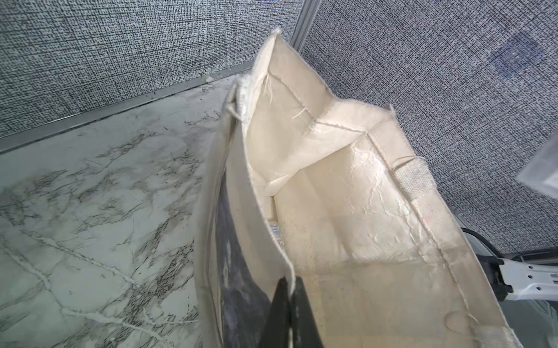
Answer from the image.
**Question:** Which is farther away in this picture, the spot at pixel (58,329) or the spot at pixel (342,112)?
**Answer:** spot at pixel (58,329)

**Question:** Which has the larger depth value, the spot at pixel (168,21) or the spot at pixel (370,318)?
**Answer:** spot at pixel (168,21)

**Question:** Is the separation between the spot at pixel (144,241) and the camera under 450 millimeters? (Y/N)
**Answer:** Y

